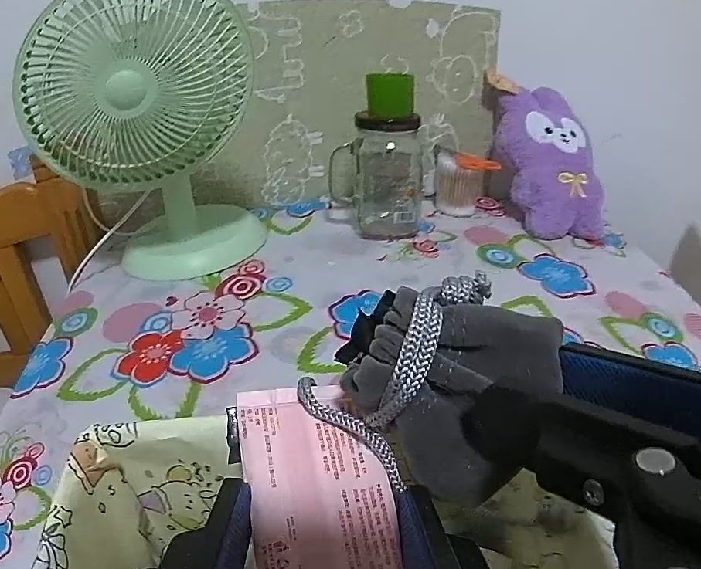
Of the pink packet seen at (x=339, y=558) and the yellow fabric bin seen at (x=107, y=489), the one sitting further away is the yellow fabric bin.
The camera is separated from the surface at (x=3, y=167) by fifty-three centimetres.
From the viewpoint of this photo, the surface at (x=433, y=466) is eleven centimetres away.
As the crow flies, the yellow fabric bin seen at (x=107, y=489) to the pink packet seen at (x=339, y=558) is twelve centimetres.
The surface at (x=59, y=298) appears at a camera distance of sixty-five centimetres.
